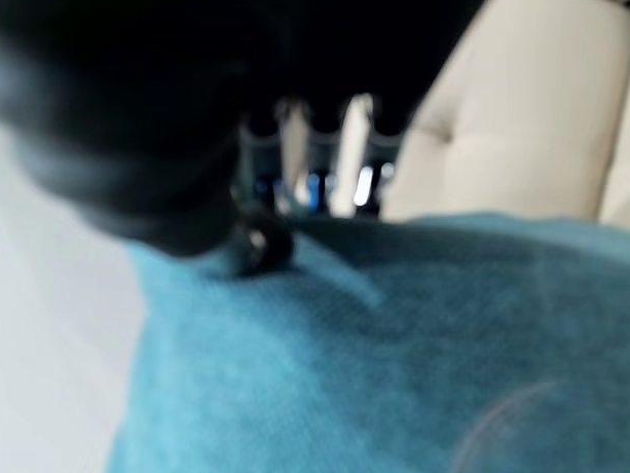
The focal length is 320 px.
Prompt: What's the distance between point (38, 27) and point (210, 413)? Answer in centimeters.
Response: 8.4 cm

Prompt: Check whether the distance from the camera to point (38, 27) exceeds 2 cm. Answer yes or no.
Response: Yes

Prompt: camera to point (433, 400) distance pls
Answer in centimeters.
Response: 7.9 cm

Prompt: Depth to point (327, 356), please. Answer in centimeters.
Response: 8.0 cm

